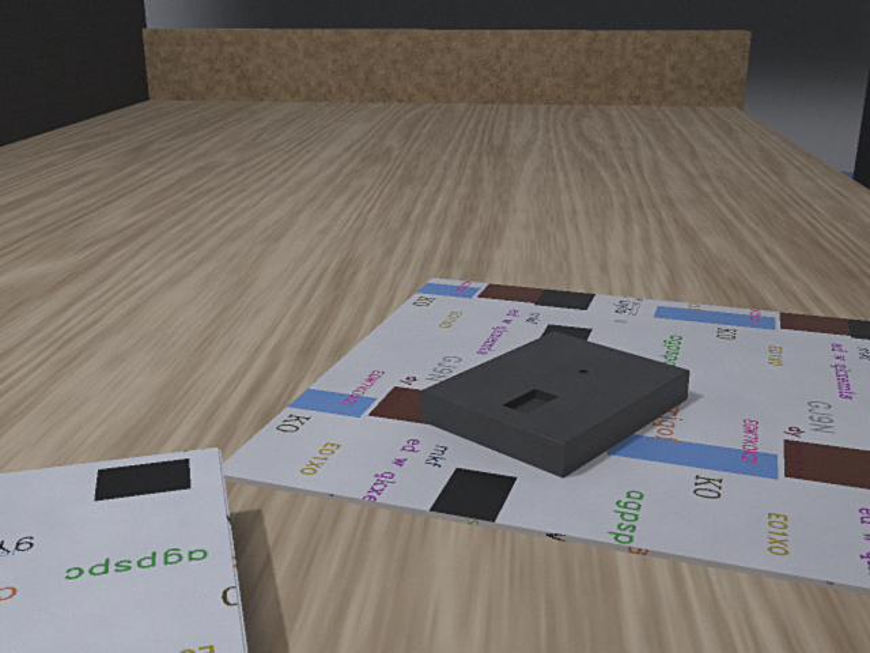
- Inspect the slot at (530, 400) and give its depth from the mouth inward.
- Approx. 0.5 centimetres
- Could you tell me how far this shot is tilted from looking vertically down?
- Approx. 70°
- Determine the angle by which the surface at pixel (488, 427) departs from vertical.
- Approx. 0°
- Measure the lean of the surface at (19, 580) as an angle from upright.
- Approx. 90°
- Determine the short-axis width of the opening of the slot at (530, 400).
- Approx. 1.3 centimetres
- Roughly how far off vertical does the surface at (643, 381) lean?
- Approx. 90°
